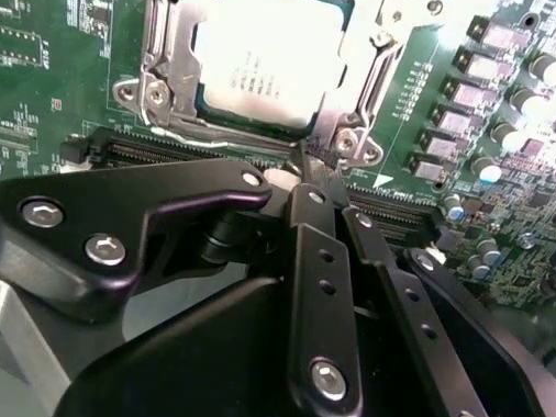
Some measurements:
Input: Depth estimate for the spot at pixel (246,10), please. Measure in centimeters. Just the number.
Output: 13.1
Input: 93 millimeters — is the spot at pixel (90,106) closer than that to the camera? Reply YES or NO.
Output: NO.
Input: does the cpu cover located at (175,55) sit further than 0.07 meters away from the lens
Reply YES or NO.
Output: YES.
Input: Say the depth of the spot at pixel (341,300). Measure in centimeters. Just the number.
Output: 8.1
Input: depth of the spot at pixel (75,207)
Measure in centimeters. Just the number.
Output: 7.7
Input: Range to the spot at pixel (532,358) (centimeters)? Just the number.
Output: 9.5
